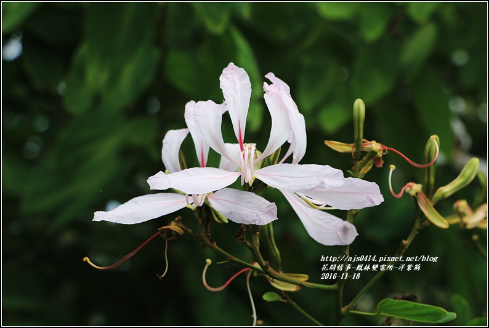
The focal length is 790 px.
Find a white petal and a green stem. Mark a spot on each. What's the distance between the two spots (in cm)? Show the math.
White petal: at (143, 208), depth ≈ 35.1 cm
Green stem: at (343, 281), depth ≈ 36.7 cm
Gap across the image ≈ 9.8 cm
Depth gap = 36.7 - 35.1 = 1.6 cm
Total distance = sqrt(gap across the image^2 + depth gap^2) = sqrt(9.8^2 + 1.6^2) = 9.9 cm
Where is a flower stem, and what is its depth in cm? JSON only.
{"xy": [278, 274], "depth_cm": 36.6}
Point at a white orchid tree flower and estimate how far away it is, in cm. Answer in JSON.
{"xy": [277, 173], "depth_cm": 34.2}
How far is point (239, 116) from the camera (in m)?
0.358
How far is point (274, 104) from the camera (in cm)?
35.3
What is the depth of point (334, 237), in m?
0.343
